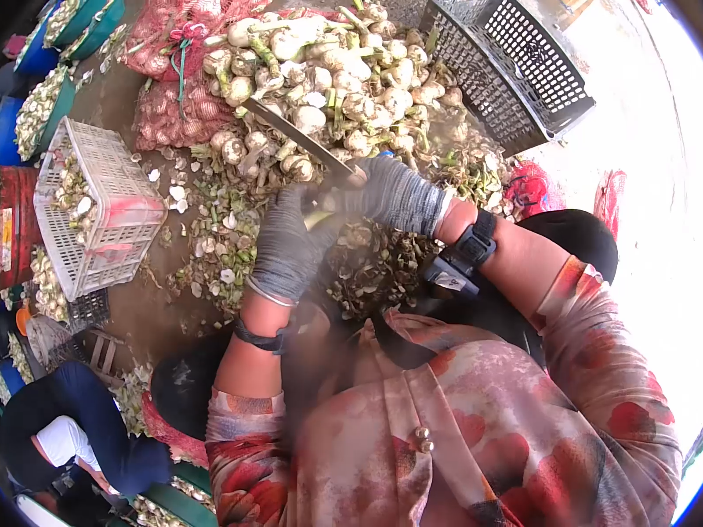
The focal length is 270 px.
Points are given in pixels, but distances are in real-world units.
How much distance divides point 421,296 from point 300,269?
19.32 inches

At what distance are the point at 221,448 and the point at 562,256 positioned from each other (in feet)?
1.410

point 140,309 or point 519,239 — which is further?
point 140,309

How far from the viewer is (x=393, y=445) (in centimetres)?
17.1

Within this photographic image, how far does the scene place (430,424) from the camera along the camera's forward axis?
177mm

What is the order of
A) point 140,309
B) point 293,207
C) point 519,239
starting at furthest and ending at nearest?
point 140,309 → point 293,207 → point 519,239

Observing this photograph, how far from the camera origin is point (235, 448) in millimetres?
228

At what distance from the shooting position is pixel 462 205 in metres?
0.252

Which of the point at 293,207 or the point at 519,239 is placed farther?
the point at 293,207

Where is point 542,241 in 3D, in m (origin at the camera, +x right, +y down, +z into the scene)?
(0.200, -0.024, 0.231)

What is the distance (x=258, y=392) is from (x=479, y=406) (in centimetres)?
22.9

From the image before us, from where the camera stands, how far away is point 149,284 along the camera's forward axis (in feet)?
2.367

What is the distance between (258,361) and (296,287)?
0.303ft

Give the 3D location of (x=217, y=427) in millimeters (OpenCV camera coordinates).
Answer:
(-154, 189, 240)

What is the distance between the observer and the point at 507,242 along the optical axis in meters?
0.238

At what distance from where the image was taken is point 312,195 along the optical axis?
0.322 metres

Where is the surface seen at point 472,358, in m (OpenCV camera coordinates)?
(0.110, 0.086, 0.216)

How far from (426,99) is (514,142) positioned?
244mm

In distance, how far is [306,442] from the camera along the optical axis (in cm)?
21.2

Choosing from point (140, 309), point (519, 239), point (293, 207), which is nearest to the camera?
point (519, 239)

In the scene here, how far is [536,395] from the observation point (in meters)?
0.156

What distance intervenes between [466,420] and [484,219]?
0.616ft
